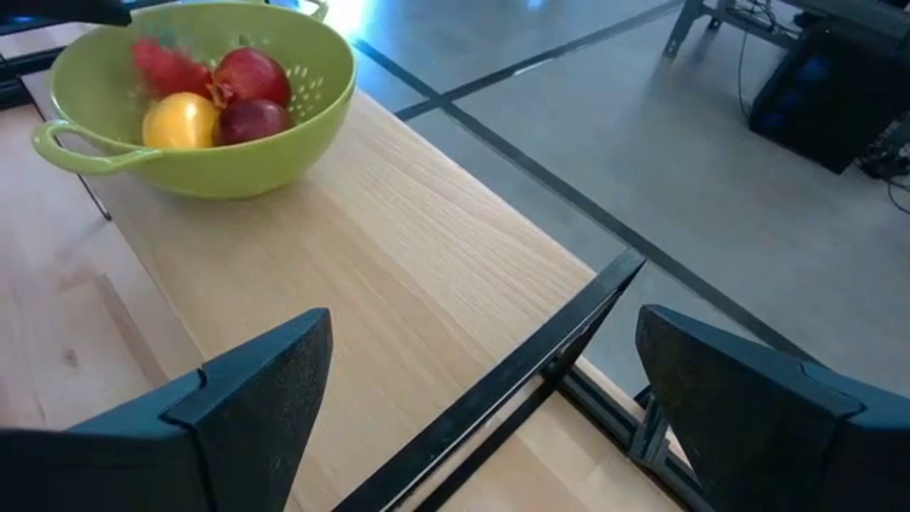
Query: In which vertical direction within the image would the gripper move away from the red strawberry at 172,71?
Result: down
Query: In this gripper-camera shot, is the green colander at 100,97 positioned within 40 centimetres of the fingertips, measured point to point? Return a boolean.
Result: True
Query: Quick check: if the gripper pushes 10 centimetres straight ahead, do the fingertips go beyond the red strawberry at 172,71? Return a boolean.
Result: False
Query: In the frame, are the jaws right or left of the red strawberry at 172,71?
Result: right
